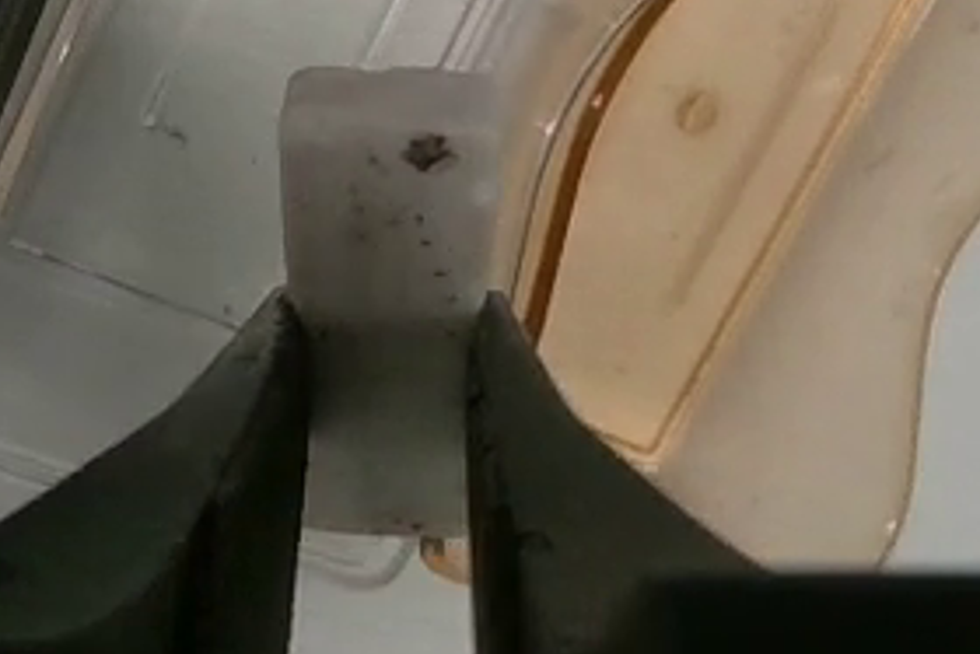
<question>Any idea how wide the small pale eraser is (m)? Return JSON.</question>
<answer>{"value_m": 0.019}</answer>
<question>Estimate how far from the lens the small pale eraser is. Use m. Return JSON.</question>
<answer>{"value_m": 0.133}</answer>
